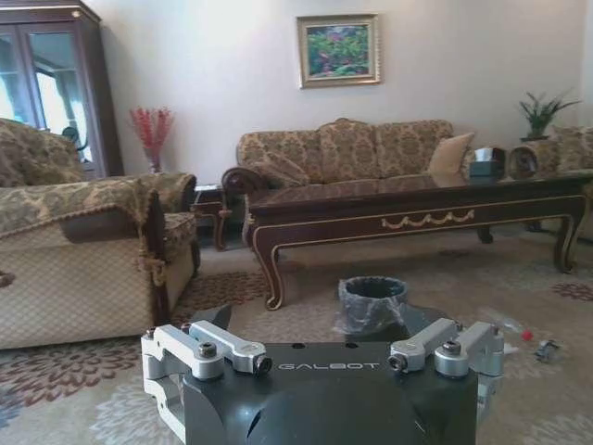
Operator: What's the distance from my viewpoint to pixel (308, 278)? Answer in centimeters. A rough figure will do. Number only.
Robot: 214
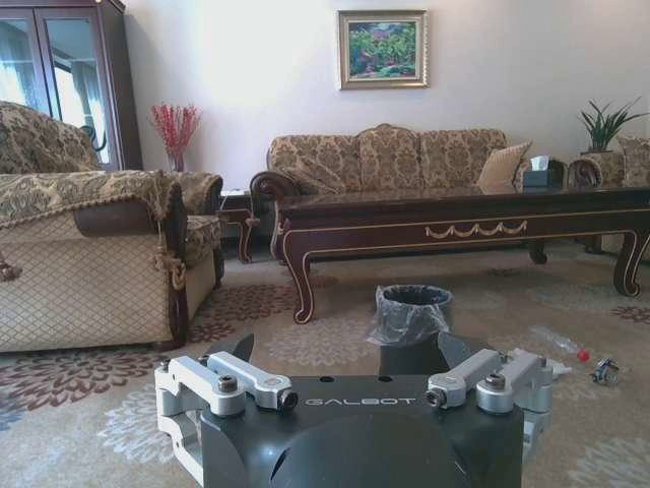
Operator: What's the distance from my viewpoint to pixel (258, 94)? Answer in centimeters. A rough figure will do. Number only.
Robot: 352
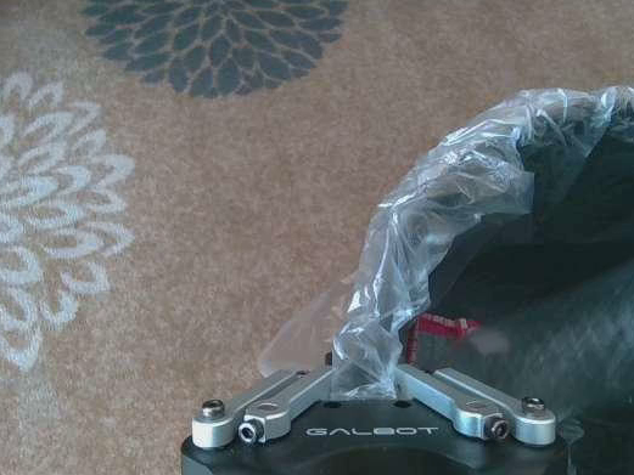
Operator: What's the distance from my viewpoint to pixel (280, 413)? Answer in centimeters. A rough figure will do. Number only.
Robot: 13
